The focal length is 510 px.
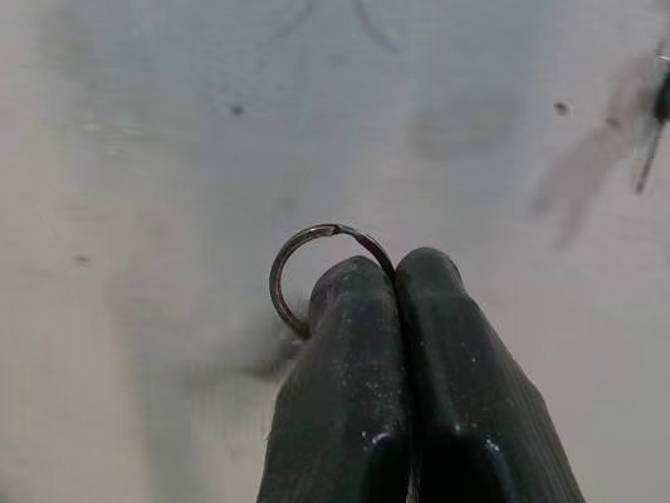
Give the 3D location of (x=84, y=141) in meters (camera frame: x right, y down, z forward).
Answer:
(-0.222, -0.098, 0.456)

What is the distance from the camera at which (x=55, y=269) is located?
534 millimetres

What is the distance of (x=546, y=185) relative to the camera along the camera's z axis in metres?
0.330

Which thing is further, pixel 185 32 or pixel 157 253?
pixel 157 253

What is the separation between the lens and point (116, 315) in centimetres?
52.9

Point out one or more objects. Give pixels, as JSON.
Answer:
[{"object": "key ring", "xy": [307, 267]}]

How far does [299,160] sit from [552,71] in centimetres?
18.5

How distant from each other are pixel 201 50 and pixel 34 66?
6.68 inches

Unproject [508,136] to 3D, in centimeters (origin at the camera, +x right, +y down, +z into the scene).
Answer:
(11.3, -7.5, 32.8)

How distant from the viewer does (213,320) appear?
1.574ft

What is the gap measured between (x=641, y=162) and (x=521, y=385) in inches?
11.79

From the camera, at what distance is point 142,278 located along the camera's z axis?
49.4 cm

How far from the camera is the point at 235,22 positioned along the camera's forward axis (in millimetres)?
365

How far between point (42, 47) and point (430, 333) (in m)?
0.483

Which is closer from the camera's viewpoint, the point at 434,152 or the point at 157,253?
the point at 434,152

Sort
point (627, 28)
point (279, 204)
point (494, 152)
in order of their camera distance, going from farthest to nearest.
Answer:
point (279, 204) → point (494, 152) → point (627, 28)

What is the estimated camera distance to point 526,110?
31.8cm

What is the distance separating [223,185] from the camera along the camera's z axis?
42.1cm
